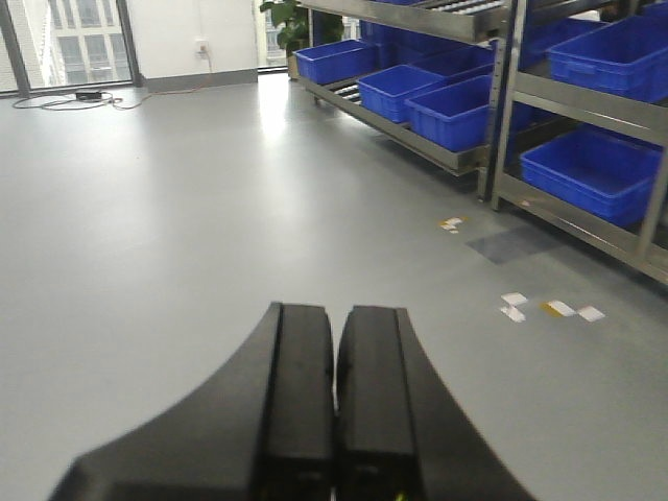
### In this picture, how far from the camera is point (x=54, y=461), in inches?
Close to 45.5in.

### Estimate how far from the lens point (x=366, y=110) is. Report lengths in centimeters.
Its depth is about 297.3cm.

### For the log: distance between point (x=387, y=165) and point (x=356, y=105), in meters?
About 0.663m apart.

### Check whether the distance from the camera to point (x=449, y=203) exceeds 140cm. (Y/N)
Y

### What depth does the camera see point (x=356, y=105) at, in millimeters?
It's about 3112mm away.

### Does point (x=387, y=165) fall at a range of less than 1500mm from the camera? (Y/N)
N

